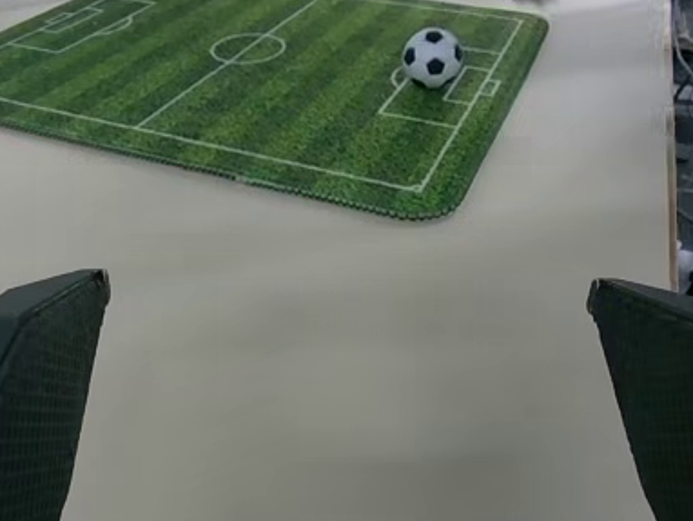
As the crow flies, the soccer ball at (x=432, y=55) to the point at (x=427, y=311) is 0.134m.
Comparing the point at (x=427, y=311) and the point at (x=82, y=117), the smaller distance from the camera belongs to the point at (x=427, y=311).
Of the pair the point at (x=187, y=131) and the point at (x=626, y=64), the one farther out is the point at (x=626, y=64).
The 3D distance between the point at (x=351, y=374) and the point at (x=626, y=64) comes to 0.220m.
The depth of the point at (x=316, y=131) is 0.253m.
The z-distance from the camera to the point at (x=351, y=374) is 0.161m.
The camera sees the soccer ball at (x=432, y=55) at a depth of 0.278m.
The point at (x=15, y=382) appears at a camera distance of 0.068m.
